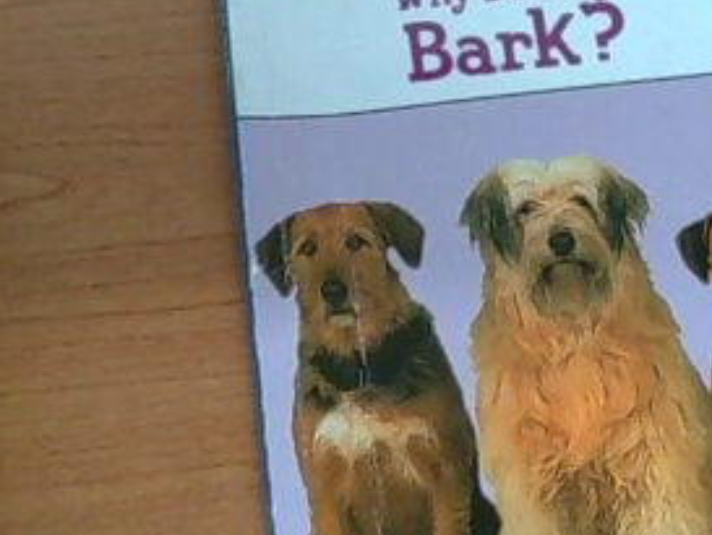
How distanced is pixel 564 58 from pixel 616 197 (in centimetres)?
3.9

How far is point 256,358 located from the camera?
25.4 centimetres

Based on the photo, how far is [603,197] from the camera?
26.4 centimetres

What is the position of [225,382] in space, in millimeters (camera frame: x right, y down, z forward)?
(-33, 29, 253)

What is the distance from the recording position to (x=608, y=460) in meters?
0.248

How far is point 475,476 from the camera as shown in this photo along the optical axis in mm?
246

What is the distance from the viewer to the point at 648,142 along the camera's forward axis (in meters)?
0.268

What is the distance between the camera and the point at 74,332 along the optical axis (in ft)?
0.830

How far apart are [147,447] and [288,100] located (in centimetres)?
9.5

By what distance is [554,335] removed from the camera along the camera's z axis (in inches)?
10.04

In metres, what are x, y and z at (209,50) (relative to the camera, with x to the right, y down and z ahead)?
(-0.039, -0.058, 0.272)

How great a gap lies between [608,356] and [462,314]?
0.037 metres

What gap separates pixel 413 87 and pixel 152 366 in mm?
98

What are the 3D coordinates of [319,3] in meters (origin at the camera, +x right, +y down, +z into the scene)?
(-0.010, -0.070, 0.272)

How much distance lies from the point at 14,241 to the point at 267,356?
0.072 metres

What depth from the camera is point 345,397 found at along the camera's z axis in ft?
0.818

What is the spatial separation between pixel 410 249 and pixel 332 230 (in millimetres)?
20

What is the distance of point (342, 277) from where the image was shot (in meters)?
0.257
